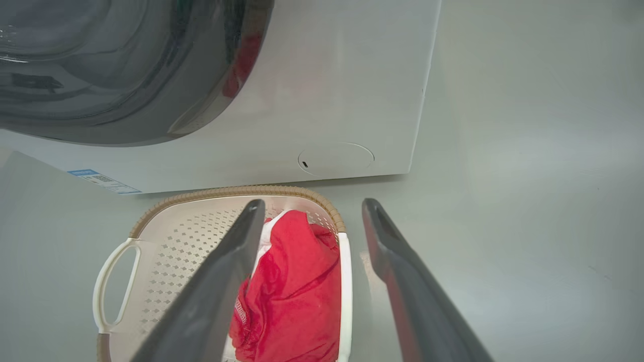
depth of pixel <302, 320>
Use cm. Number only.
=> 25.3
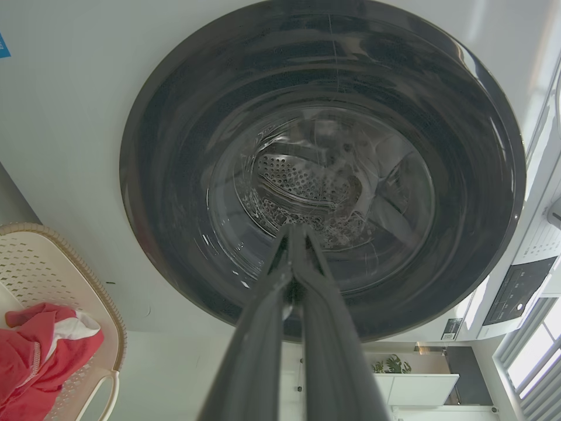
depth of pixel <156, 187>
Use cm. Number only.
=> 37.5
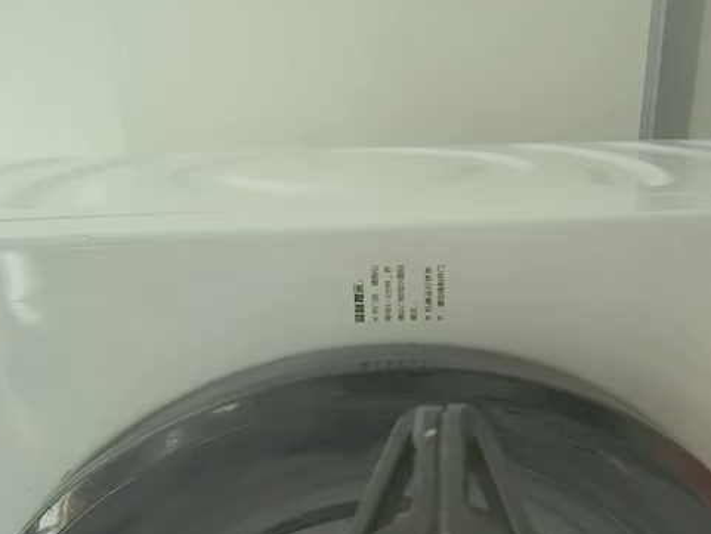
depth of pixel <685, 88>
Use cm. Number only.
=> 106.4
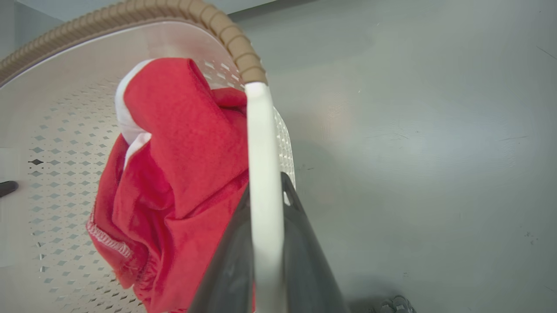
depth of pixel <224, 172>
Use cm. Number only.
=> 14.2
